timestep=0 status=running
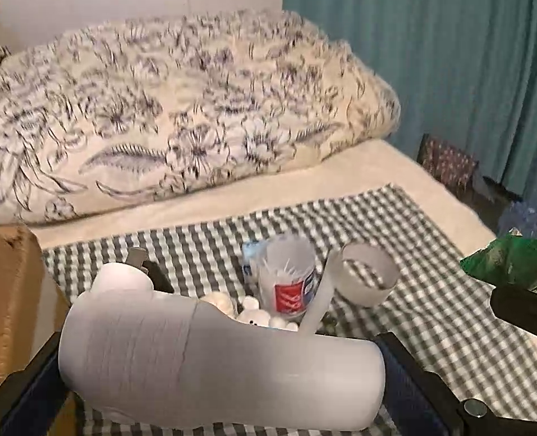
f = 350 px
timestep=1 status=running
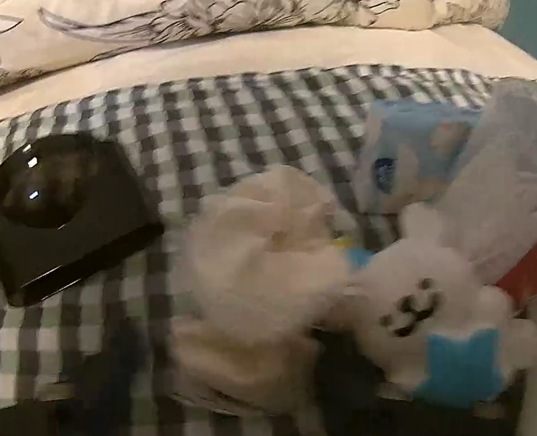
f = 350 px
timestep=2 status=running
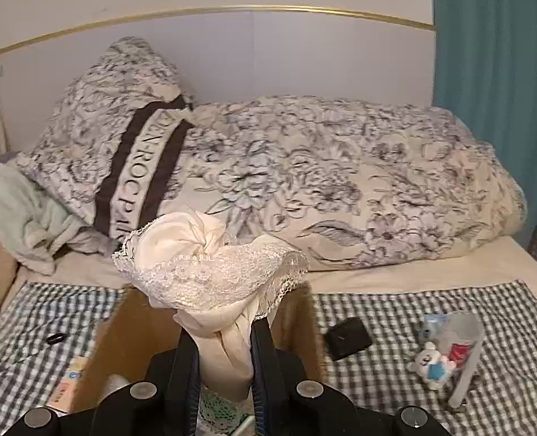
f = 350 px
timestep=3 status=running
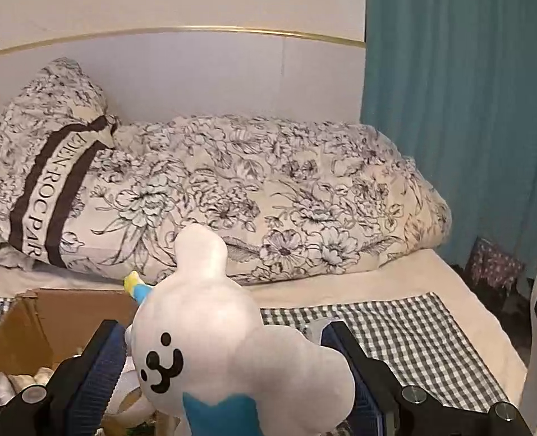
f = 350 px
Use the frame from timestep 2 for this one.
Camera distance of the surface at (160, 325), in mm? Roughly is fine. 443
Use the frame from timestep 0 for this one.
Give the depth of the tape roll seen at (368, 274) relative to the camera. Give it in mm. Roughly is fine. 440
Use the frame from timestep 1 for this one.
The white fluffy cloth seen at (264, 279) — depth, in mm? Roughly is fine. 93
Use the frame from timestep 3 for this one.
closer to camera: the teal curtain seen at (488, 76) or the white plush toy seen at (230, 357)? white plush toy
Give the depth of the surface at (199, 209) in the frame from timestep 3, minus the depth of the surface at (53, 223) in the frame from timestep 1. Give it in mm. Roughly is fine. 568
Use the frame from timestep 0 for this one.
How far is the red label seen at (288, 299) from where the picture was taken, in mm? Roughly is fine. 345
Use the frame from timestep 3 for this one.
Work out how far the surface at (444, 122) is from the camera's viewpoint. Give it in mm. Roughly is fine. 1437
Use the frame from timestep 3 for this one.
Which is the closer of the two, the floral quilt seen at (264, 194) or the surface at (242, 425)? surface at (242, 425)
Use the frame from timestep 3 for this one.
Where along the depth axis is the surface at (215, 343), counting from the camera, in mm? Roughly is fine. 75
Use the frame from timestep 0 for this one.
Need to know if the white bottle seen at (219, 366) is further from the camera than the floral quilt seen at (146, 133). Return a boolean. false
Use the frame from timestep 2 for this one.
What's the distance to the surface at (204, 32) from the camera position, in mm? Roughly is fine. 1169
